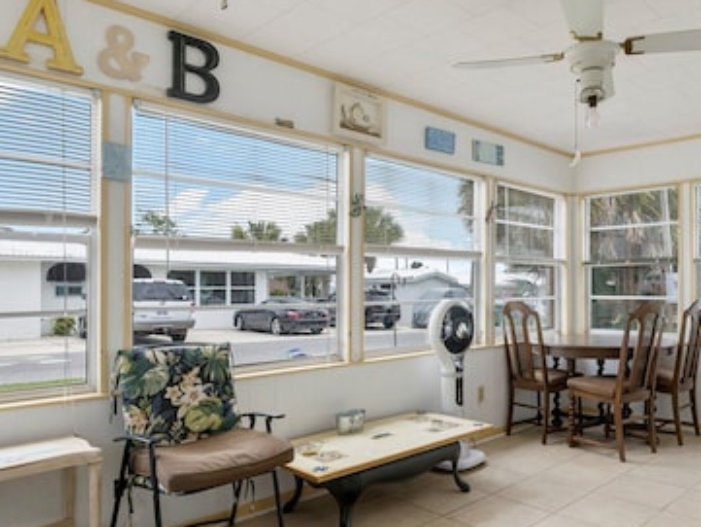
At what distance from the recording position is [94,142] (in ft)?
9.79

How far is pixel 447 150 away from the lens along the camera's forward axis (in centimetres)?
440

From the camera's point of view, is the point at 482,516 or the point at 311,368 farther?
the point at 311,368

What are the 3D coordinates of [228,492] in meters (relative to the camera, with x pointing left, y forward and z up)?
(0.66, 3.23, -1.30)

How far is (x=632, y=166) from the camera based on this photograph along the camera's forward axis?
501cm

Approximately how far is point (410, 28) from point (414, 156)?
4.09 feet

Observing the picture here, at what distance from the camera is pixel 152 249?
123 inches

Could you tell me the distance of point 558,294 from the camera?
5.47 m

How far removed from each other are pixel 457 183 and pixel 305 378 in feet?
6.92

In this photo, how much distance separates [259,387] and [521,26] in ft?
8.12

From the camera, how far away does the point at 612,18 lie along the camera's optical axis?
274 centimetres

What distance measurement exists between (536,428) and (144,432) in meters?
3.37

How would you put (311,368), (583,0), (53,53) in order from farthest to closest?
(311,368) > (53,53) > (583,0)

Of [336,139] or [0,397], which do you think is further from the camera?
[336,139]

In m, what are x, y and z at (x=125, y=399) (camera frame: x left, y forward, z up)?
(1.02, 2.78, -0.64)

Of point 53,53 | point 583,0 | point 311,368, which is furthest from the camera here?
point 311,368

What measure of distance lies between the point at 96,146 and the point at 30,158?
0.28 meters

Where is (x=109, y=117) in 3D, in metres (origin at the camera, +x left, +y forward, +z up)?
(1.13, 2.99, 0.69)

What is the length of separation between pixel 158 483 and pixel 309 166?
207 centimetres

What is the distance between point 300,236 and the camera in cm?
364

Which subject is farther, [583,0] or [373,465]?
[373,465]

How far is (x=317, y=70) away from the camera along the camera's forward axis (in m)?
3.69

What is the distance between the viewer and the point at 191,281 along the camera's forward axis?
3.27 meters
